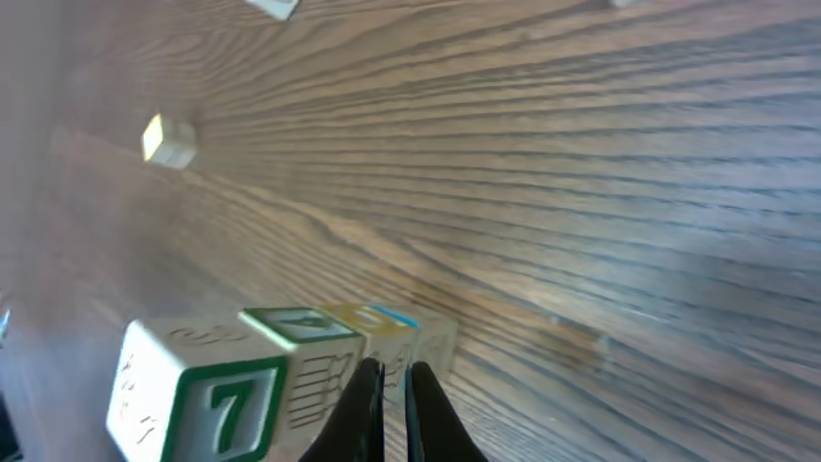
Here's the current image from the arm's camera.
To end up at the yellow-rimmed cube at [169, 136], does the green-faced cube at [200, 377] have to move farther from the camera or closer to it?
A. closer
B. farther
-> B
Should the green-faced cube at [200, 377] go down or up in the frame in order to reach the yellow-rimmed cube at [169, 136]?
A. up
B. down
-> A
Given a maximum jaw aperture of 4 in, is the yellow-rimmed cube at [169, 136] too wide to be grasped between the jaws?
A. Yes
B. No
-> B
